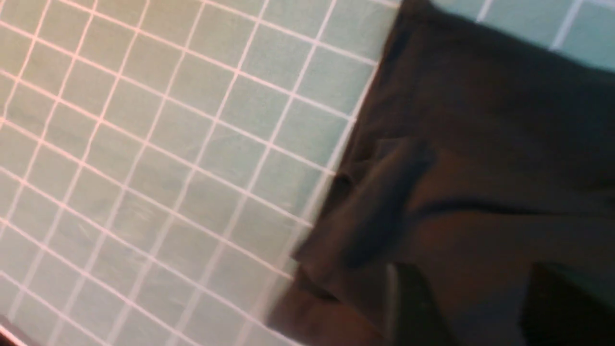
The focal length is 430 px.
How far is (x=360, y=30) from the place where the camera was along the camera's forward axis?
0.980 ft

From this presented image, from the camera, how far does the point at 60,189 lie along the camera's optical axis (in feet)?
1.196

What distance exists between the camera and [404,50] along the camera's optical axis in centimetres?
28.2

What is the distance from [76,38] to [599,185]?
400 mm

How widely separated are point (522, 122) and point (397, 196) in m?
0.086

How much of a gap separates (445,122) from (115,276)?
0.272m

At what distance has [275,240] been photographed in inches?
12.16

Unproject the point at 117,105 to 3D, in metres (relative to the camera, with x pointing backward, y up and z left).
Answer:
(-0.352, 0.060, 0.159)

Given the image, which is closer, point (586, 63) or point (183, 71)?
point (586, 63)

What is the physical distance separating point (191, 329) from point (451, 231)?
0.199m

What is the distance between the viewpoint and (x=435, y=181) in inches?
10.97

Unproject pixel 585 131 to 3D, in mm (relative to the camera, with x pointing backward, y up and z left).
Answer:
(-252, 29, -155)

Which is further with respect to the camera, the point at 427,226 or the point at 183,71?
the point at 183,71

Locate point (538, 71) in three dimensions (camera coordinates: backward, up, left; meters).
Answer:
(-0.260, 0.065, -0.132)

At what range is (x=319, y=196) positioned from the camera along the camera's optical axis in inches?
11.86

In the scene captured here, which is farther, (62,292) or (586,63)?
(62,292)

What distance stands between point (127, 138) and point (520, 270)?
0.978 ft

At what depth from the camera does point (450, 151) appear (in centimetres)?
27.7

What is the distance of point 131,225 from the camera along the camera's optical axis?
0.342m

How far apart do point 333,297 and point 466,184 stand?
0.114 m
